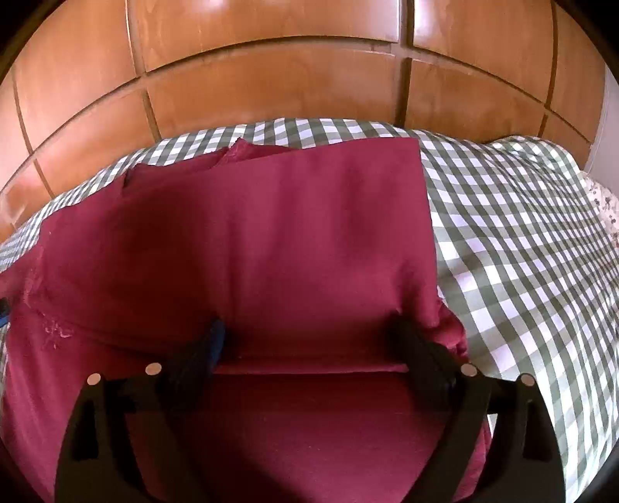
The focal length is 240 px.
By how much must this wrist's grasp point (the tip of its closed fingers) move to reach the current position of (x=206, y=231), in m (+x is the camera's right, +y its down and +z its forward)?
(-0.057, -0.053, 0.000)

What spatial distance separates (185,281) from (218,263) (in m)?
0.022

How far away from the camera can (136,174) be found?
0.203 metres

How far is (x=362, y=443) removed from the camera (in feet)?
0.236

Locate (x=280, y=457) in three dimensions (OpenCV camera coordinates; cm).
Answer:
(-0.9, 7.5, 6.9)

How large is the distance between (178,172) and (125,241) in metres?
0.100

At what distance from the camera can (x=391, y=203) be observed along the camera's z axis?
5.11 inches

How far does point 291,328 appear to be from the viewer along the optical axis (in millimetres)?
110

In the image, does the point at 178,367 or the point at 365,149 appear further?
the point at 365,149

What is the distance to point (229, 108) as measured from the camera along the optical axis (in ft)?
0.934

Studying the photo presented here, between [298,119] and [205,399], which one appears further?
[298,119]

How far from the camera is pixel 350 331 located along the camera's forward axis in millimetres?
109

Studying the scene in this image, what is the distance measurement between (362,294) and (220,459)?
0.325ft

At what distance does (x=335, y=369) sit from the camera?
97mm

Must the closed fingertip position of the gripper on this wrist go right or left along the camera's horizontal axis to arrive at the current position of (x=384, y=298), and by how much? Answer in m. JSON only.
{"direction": "right", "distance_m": 0.038}

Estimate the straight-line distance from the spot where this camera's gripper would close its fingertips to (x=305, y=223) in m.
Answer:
0.057

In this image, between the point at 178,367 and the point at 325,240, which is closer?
the point at 178,367

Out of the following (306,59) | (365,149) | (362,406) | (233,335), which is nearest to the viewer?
(362,406)

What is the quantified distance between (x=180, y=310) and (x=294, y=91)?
314 millimetres

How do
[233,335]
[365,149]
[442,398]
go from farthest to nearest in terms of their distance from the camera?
1. [365,149]
2. [233,335]
3. [442,398]

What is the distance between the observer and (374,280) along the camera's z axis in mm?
116

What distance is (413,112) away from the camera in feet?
0.991

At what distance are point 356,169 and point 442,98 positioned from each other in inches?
12.23

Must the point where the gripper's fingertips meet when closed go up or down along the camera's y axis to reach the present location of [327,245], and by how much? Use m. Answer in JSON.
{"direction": "up", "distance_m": 0.044}

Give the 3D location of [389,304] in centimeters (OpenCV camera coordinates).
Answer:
(4.2, 2.2, 11.3)

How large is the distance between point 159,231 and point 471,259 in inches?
8.35

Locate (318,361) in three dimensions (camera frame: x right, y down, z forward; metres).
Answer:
(0.006, 0.044, 0.100)
